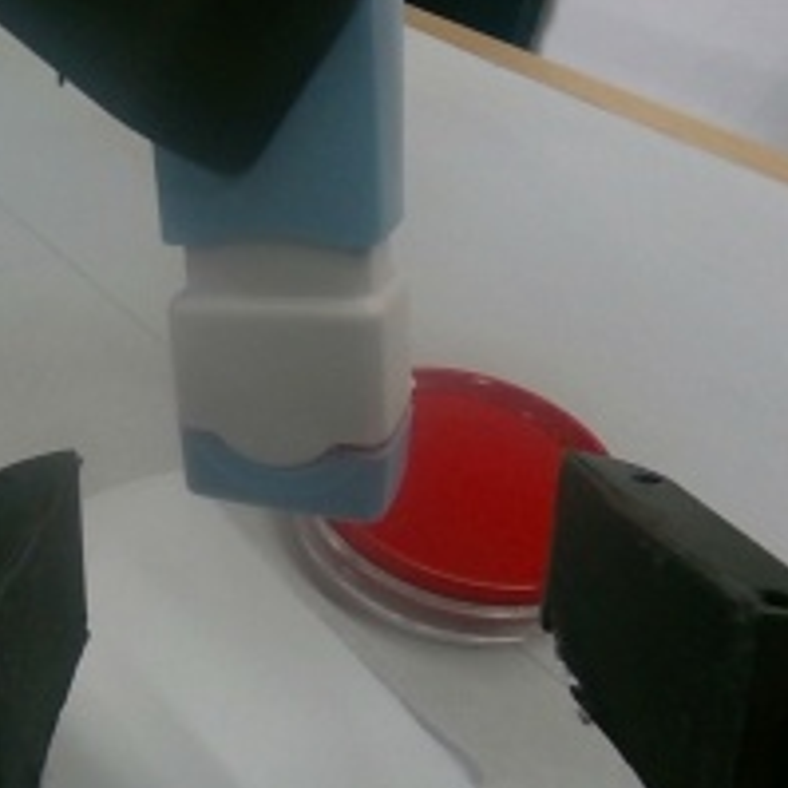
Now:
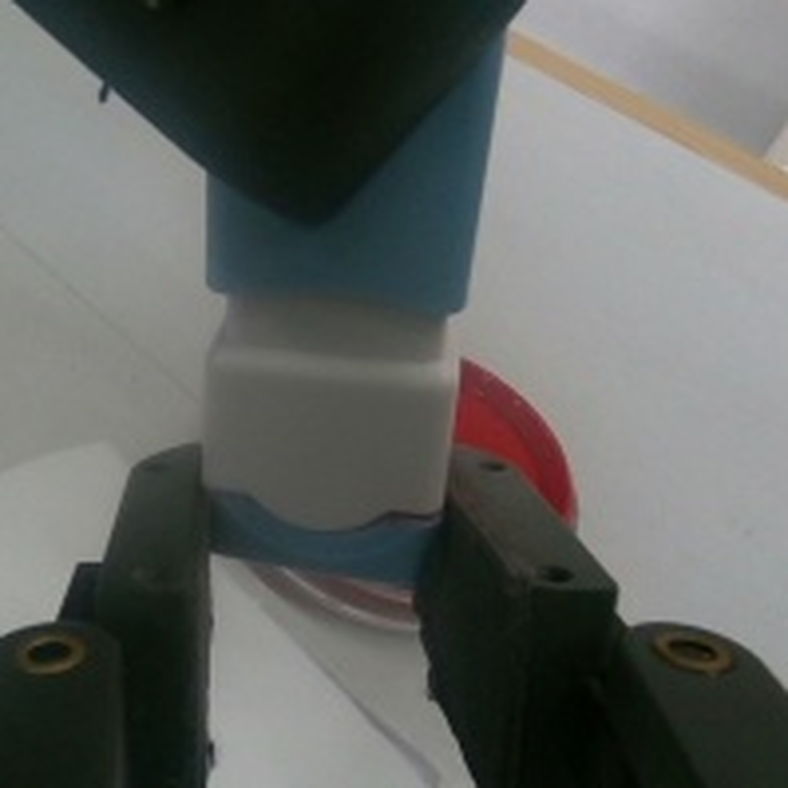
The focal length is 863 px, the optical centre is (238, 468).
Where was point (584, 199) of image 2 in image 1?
[666, 239]
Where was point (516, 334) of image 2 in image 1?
[587, 368]
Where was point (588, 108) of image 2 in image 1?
[675, 152]
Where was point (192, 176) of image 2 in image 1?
hidden
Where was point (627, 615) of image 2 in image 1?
hidden
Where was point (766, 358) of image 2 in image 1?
out of view
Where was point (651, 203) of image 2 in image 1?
[739, 240]
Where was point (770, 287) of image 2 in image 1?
out of view
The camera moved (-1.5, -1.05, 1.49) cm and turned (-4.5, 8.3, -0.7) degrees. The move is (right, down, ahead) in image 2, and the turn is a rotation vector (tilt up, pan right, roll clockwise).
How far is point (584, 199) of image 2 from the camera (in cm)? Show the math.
Match in image 1: (666, 239)
Lens distortion: small
Without the rotation = (666, 239) rotated by (4.5, -8.3, 0.7) degrees = (531, 185)
Parallax in x = 531 − 584 = -53 px
Pixels from centre = 531 − 238 = 293 px
Depth = (focal length × move right − pixels from centre × move ahead) / parallax = (863 × (-1.5) − 293 × 1.49) / (-53) = (-1294.5 − 436.57) / (-53) = -1731.07 / (-53) = 32.7 cm
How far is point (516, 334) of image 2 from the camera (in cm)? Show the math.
Match in image 1: (587, 368)
Lens distortion: small
Without the rotation = (587, 368) rotated by (4.5, -8.3, 0.7) degrees = (453, 308)
Parallax in x = 453 − 516 = -63 px
Pixels from centre = 453 − 238 = 215 px
Depth = (focal length × move right − pixels from centre × move ahead) / parallax = (863 × (-1.5) − 215 × 1.49) / (-63) = (-1294.5 − 320.35) / (-63) = -1614.85 / (-63) = 25.6 cm
